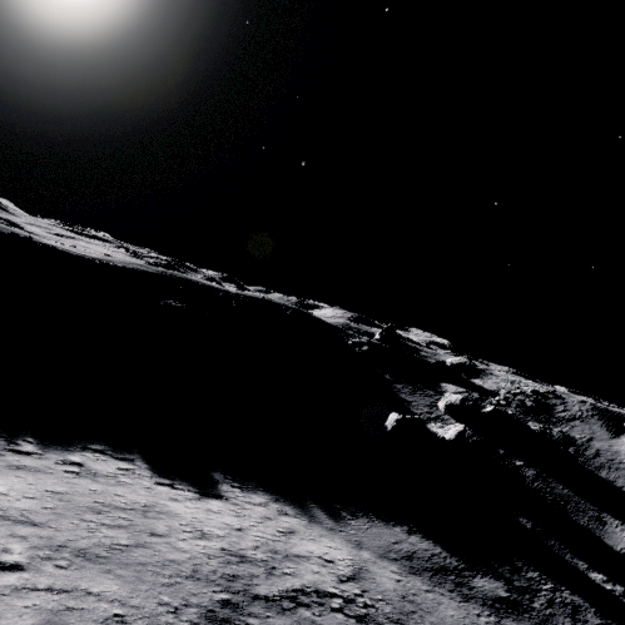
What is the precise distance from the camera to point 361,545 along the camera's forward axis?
18880 millimetres

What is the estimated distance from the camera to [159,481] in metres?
17.8

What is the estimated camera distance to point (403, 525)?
72.0ft

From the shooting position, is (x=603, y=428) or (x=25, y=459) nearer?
(x=25, y=459)

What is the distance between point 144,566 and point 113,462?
6.92 meters

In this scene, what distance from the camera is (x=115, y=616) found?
400 inches

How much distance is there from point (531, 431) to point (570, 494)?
722cm

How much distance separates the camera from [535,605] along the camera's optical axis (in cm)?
1886

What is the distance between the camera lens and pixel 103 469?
1719cm

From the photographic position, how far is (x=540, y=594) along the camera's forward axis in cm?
1969

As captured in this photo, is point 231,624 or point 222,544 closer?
point 231,624

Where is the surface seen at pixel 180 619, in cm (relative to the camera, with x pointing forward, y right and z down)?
(1077, -360, 843)

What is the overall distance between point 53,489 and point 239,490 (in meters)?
8.14

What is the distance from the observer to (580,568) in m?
22.4

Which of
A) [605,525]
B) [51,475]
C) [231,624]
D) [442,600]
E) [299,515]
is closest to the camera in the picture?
[231,624]

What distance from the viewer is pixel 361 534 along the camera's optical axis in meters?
19.7

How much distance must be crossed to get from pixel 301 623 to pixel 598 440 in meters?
33.7

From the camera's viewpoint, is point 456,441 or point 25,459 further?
point 456,441

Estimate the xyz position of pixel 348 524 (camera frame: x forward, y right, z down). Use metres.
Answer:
(20.23, 1.84, 10.86)

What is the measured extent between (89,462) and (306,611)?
1097 cm

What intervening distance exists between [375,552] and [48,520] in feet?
45.0

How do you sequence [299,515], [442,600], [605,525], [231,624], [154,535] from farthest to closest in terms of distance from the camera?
[605,525] > [299,515] > [442,600] > [154,535] > [231,624]

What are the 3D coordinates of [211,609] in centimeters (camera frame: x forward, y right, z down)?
(1151, -297, 871)
